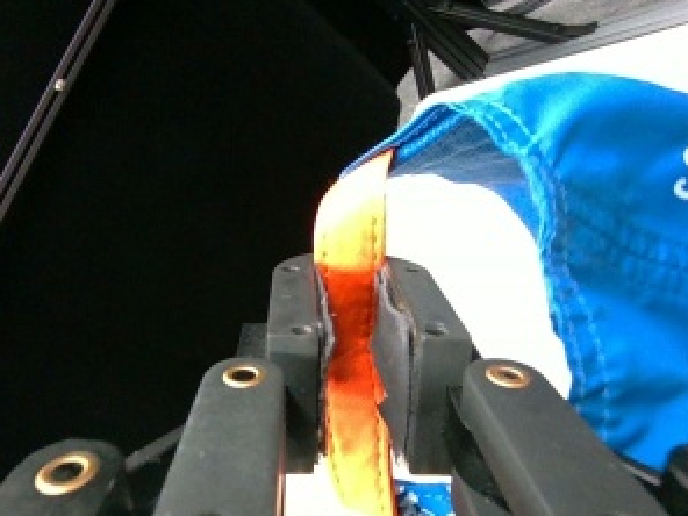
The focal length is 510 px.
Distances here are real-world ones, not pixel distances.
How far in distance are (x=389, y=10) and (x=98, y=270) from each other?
1.051 m

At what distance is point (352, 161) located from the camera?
1.491 m

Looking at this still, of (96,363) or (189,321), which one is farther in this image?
(189,321)

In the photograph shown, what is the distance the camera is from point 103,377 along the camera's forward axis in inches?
44.79

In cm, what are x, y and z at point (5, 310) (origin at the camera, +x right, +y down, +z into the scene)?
(-71.2, 11.0, 100.4)

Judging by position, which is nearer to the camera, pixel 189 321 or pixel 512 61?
pixel 189 321

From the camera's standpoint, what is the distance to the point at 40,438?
107.2cm

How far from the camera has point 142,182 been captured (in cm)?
114.4

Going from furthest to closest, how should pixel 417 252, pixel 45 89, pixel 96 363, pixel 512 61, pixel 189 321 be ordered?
pixel 512 61
pixel 189 321
pixel 96 363
pixel 45 89
pixel 417 252

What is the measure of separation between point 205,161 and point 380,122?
0.574 metres

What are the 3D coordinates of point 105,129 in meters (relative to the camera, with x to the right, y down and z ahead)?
(-0.529, -0.287, 1.083)

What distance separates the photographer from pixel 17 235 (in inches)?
39.48

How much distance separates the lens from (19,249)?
39.67 inches

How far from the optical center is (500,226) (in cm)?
50.9

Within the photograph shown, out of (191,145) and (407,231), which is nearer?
(407,231)

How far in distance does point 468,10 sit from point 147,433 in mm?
1383

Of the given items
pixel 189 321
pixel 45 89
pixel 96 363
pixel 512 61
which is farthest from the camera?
pixel 512 61

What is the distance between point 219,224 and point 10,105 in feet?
1.691

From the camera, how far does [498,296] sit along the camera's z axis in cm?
47.6

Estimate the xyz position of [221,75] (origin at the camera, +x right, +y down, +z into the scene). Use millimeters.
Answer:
(-302, -450, 1228)

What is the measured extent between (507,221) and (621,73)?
162mm

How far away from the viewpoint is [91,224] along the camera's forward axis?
108.9 centimetres

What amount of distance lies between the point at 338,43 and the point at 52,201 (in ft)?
2.833
